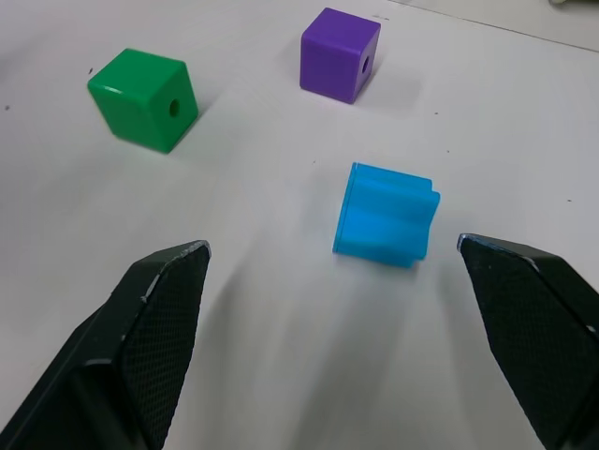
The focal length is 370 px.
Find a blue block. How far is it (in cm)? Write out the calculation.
Pixel: (389, 206)
Endpoints: (377, 261), (397, 173)
Apparent span = sqrt((397 - 377)^2 + (261 - 173)^2) = 90 px
Physical span ≈ 3.1 cm
Depth = focal length * physical span / apparent span = 370 * 3.1 / 90 = 12.7 cm
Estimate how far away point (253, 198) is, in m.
0.150
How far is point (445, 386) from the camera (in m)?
0.110
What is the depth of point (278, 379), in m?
0.112
